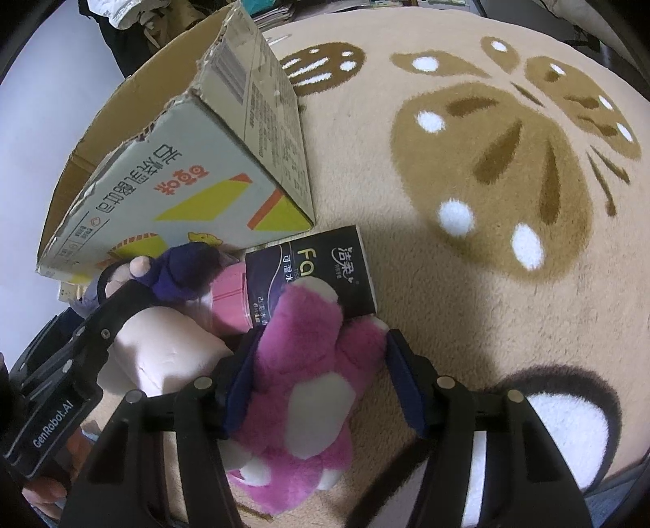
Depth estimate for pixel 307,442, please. Approx. 8.1 cm
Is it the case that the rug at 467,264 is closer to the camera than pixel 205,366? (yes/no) No
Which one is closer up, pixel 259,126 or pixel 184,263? Pixel 259,126
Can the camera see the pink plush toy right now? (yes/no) Yes
